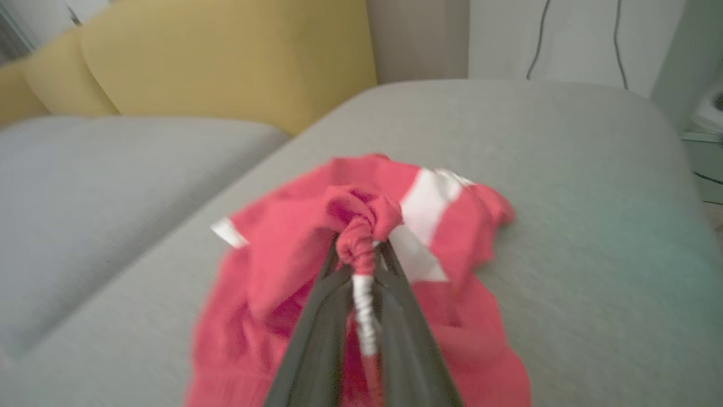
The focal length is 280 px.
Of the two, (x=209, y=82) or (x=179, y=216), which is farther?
(x=209, y=82)

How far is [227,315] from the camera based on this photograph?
0.161 m

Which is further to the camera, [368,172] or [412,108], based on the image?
[412,108]

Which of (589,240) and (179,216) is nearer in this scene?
(589,240)

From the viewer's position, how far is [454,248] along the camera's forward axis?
17.3 cm

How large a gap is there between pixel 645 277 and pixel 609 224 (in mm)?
49

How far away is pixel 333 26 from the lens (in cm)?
58.8

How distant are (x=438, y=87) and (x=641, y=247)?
0.413 meters

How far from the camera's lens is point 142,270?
25.6cm

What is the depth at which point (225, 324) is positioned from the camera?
0.157m

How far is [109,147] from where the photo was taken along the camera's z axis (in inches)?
25.02

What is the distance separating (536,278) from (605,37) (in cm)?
91.5

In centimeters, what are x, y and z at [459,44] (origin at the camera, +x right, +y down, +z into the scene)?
(27.6, -48.4, 76.6)

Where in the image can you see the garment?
(282, 248)

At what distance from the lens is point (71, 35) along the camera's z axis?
1.075 m

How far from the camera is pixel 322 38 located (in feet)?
1.877

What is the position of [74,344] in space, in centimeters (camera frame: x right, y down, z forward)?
(-22.5, 10.1, 20.3)

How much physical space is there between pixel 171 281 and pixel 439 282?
221mm
